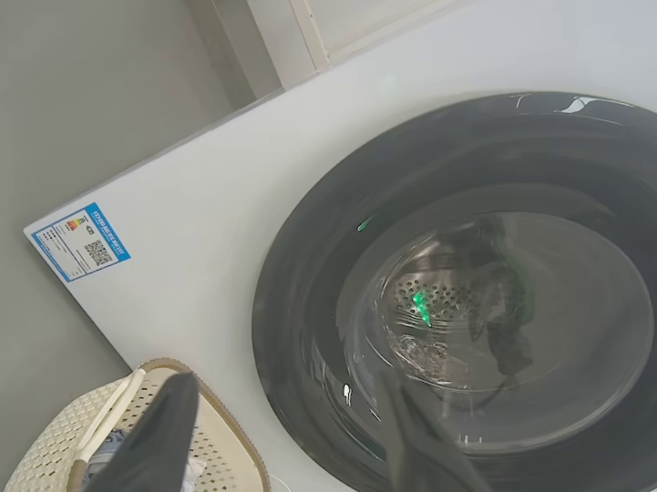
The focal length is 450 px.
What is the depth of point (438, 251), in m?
0.447
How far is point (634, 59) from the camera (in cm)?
30.2
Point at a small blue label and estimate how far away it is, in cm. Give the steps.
Pixel: (82, 247)
Edge pixels: (66, 217), (93, 272)
Span in pixels = sqrt((93 - 66)^2 + (272 - 217)^2) = 61 px
Actual span ≈ 6.3 cm
Depth = focal length * actual span / span in pixels = 450 * 6.3 / 61 = 46.5 cm
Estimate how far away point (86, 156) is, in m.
0.635
